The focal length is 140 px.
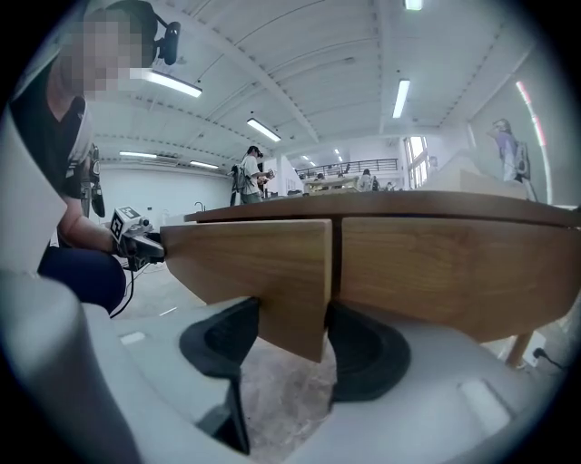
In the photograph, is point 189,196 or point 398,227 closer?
point 398,227

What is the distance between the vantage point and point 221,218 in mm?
188

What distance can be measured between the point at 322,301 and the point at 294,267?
2.7cm

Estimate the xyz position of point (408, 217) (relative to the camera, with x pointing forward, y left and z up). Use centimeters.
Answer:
(7.6, -7.8, 0.9)

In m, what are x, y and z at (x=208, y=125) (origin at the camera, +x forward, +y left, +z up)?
(2.640, 2.140, 2.698)

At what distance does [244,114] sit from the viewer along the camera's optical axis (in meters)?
2.591

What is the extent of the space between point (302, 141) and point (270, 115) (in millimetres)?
1659

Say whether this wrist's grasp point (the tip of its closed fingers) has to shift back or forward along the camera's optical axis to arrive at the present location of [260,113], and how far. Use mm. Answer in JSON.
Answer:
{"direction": "forward", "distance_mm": 2528}

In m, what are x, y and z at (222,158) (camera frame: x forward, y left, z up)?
(4.758, 2.783, 2.932)

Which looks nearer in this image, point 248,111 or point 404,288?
point 404,288

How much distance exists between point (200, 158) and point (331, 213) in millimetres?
6036

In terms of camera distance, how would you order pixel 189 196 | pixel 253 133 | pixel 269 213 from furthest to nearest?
pixel 189 196 → pixel 253 133 → pixel 269 213

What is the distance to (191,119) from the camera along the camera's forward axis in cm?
221.6

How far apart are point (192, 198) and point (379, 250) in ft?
21.973

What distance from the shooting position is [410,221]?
7.4 cm

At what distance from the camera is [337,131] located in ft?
11.590

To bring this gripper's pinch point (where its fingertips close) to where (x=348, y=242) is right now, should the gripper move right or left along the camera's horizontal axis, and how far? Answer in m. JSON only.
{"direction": "right", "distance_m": 0.049}

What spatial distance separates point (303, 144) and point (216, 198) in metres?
4.597

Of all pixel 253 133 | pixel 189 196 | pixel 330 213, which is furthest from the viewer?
pixel 189 196

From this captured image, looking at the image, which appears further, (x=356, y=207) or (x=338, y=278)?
(x=338, y=278)

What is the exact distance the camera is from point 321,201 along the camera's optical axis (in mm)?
108

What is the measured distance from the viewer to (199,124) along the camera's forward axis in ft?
8.148

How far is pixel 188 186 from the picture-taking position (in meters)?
4.794

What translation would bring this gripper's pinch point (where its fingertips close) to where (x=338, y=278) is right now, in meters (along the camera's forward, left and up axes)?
(0.010, -0.048, 0.010)

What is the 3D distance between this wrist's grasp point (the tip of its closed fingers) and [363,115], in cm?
431.2

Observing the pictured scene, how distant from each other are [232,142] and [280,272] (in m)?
5.111

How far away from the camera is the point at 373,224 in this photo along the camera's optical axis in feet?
0.287
